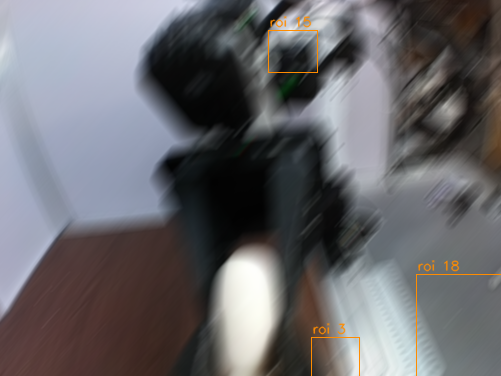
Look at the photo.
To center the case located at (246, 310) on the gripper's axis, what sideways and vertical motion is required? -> left 0.0 centimetres, up 1.5 centimetres
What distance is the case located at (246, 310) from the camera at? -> 8.4 centimetres
